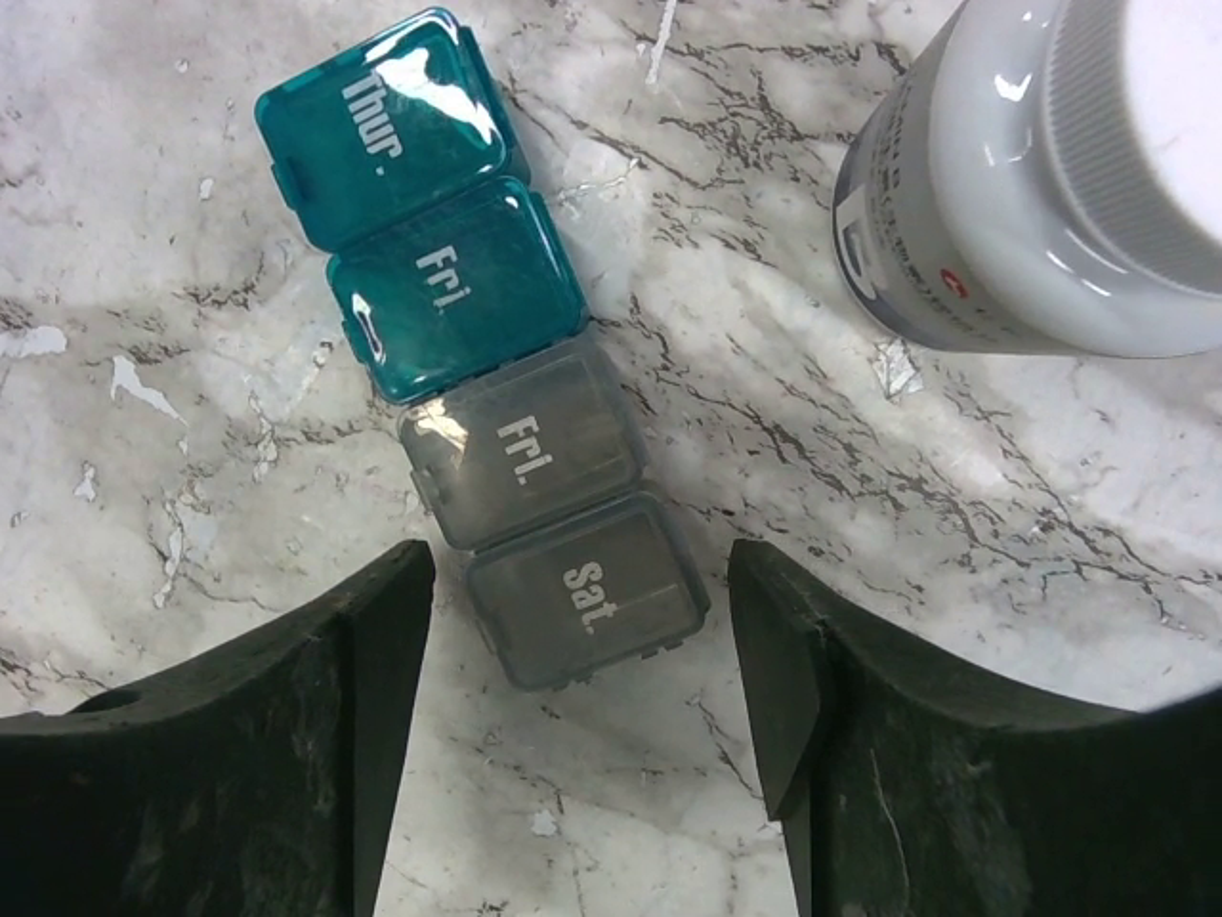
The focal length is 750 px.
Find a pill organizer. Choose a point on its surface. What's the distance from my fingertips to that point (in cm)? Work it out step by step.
Where the fingertips would meet: at (580, 554), depth: about 14.9 cm
Pill organizer: at (596, 591), depth: about 13.3 cm
Ahead = object depth - fingertip depth = 13.3 - 14.9 = -1.6 cm
Right of the fingertips: about 0.4 cm
Down from the fingertips: about 0.4 cm
Straight-line distance = sqrt(ahead^2 + right^2 + down^2) = sqrt((-1.6)^2 + 0.4^2 + 0.4^2) = 1.7 cm
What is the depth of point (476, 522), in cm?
13.3
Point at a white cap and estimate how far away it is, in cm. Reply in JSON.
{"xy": [1135, 65], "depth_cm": 5.6}
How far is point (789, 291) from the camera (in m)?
0.14
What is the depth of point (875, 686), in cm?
7.6
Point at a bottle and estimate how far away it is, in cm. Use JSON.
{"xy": [1028, 209], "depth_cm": 7.5}
